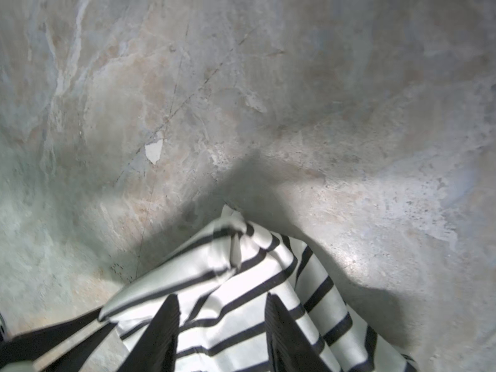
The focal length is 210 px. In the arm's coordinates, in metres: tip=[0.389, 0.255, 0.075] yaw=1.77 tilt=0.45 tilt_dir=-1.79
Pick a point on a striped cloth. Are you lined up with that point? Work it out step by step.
Striped cloth: pixel (236, 262)
Going straight down, the gripper lands at: (238, 266)
Gap right in the picture: about -0.002 m
Gap up in the picture: about 0.001 m
Picture right, in the arm's axes = (cos(yaw), sin(yaw)) = (cos(1.77), sin(1.77)) = (-0.198, 0.980)
Picture up, in the arm's axes = (-sin(yaw), cos(yaw)) = (-0.980, -0.198)
Move = gap right * picture right + gap up * picture up = -0.002 * (-0.198, 0.980) + 0.001 * (-0.980, -0.198) = (-0.001, -0.002) m
New position = tip + move = (0.389, 0.255) + (-0.001, -0.002) = (0.388, 0.253) m
Distance to move = sqrt((-0.001)^2 + (-0.002)^2) = 0.002 m
Lined up (within 0.02 m)? 0.002 < 0.02, so yes
